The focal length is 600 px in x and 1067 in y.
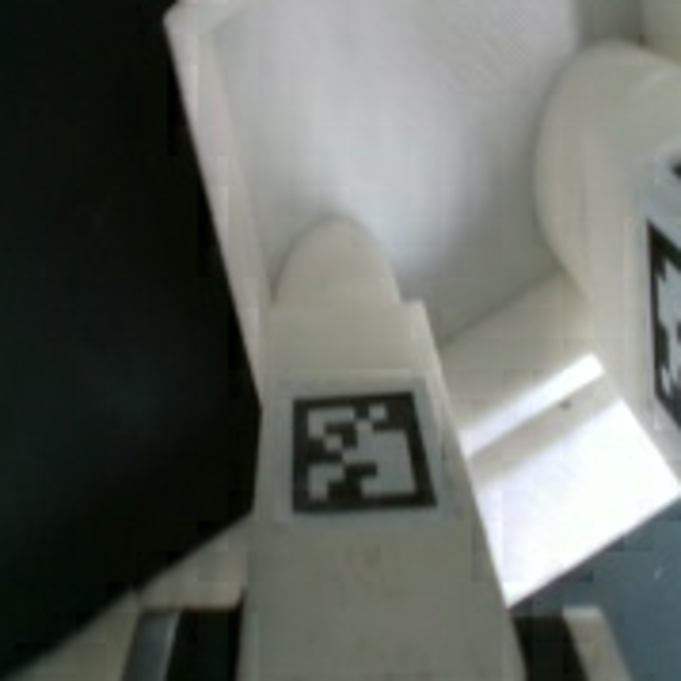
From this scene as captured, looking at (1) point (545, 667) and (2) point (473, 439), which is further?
(2) point (473, 439)

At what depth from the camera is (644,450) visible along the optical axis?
138mm

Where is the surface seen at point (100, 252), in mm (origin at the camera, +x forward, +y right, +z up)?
(142, -57, 12)

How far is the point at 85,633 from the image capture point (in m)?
0.162

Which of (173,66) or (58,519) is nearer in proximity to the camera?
(173,66)

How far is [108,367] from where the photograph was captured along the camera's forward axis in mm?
148

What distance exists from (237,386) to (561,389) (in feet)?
0.254

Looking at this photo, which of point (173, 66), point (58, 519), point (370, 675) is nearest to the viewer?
point (370, 675)

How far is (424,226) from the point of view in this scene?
0.488 ft

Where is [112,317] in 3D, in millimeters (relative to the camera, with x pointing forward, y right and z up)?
(145, -56, 3)

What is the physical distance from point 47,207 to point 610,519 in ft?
0.448

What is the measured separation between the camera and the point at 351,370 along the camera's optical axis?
9.2cm

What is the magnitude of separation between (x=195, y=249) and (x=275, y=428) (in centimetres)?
6.8

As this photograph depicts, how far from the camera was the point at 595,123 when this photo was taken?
0.120 m

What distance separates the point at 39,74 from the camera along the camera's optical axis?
132 millimetres

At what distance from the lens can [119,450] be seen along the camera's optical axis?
15.3cm

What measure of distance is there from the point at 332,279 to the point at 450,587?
7.0 cm

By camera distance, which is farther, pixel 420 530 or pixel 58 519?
pixel 58 519

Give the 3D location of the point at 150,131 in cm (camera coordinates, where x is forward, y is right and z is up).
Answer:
(13.7, -4.4, 2.7)

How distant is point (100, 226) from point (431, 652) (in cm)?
10.5

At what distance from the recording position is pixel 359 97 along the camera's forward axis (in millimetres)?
140

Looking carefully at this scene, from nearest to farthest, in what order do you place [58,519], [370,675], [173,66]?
1. [370,675]
2. [173,66]
3. [58,519]

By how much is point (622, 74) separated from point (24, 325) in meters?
0.139
